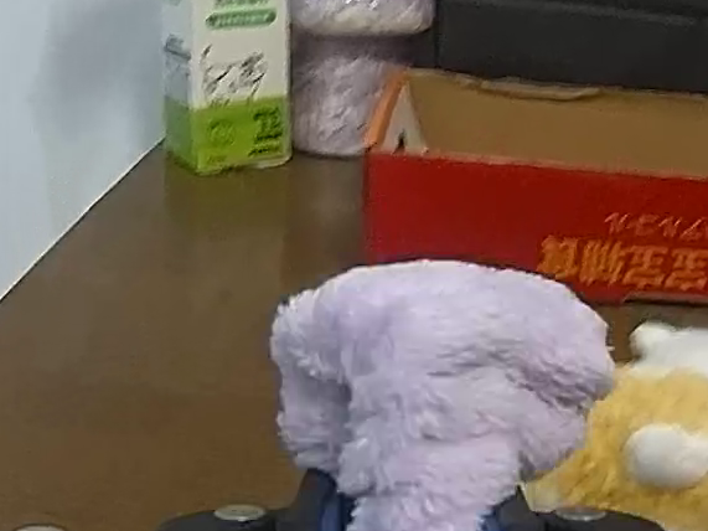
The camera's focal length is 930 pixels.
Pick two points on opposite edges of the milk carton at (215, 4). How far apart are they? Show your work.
Real size: about 8.7 cm
Opposite edges: (163, 4), (287, 4)
Size in pixels = 287 - 163 = 124 px
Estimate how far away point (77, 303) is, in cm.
42.9
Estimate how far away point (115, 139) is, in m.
0.808
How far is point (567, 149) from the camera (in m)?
0.657
